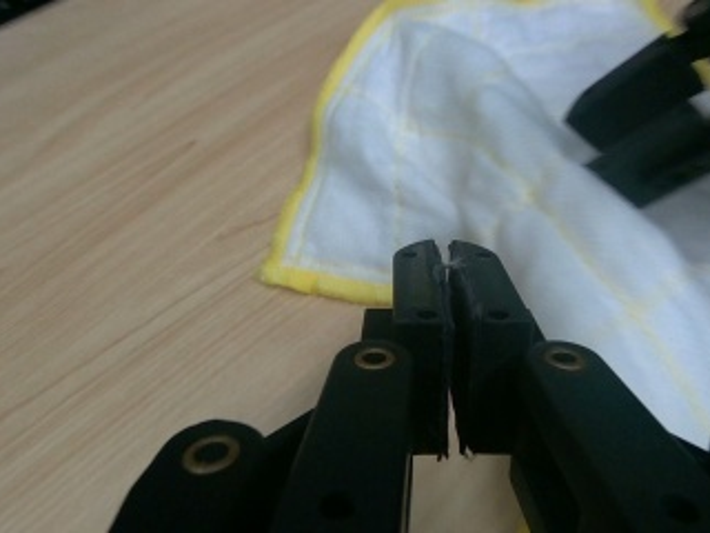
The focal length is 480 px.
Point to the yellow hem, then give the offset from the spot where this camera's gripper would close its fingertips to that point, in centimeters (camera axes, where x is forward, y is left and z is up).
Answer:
[316, 276], offset (5.9, 3.3, 0.4)

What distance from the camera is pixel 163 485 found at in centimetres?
5.4

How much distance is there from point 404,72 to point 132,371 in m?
0.153

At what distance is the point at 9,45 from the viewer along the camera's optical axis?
0.306 meters

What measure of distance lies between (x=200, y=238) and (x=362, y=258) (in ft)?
0.222

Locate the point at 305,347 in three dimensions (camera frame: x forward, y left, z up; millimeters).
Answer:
(161, 16, -27)

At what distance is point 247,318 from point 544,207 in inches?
4.10

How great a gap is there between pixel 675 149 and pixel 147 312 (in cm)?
17.9

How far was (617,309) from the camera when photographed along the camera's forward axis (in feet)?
0.336

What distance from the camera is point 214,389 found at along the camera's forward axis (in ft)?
0.518

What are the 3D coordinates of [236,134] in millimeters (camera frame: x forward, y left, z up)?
(227, 54, 61)

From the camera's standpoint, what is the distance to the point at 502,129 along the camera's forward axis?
154 mm

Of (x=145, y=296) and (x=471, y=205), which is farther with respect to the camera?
(x=145, y=296)

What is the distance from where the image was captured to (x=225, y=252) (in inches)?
7.43

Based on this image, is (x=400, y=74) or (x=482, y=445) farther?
(x=400, y=74)

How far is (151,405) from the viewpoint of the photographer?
15.9 centimetres

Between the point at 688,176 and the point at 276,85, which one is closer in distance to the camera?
the point at 688,176

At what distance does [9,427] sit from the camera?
16.3 cm
